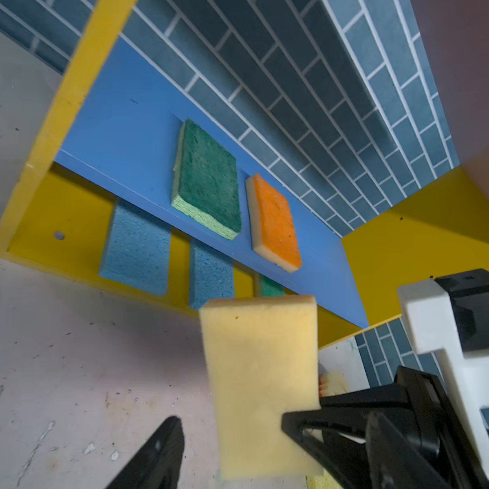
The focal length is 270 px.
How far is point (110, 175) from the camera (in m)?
0.206
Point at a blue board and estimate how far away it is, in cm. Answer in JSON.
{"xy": [118, 148], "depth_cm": 22.4}
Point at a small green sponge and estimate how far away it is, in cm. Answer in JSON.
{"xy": [205, 194], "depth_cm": 25.6}
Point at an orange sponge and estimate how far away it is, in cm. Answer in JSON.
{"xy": [276, 245], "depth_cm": 31.9}
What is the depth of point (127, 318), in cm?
32.0
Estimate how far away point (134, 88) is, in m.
0.276
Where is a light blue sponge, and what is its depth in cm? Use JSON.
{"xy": [134, 260], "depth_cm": 32.8}
